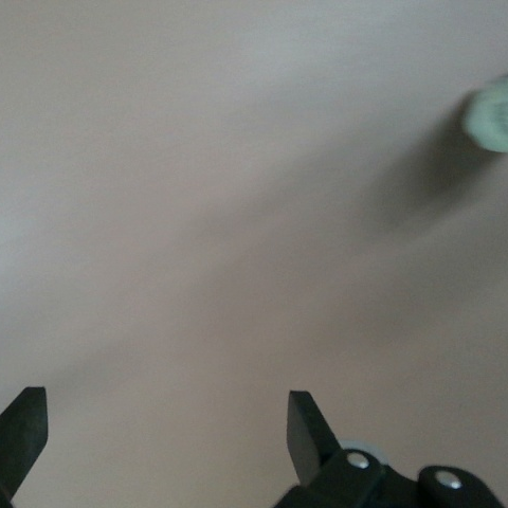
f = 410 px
[request] Work out how far left or right the can at column 500, row 111 is from the claw. Roughly is fine.
[reply] Right 308 millimeters
[request] Along the gripper's pointing direction, would the can at column 500, row 111 lie beyond a 500 millimeters advance? Write 1 for yes and 0 for no.
[reply] 0
[request] In this wrist-cam shot, should you move up or down to point straight at the can at column 500, row 111?
[reply] Up
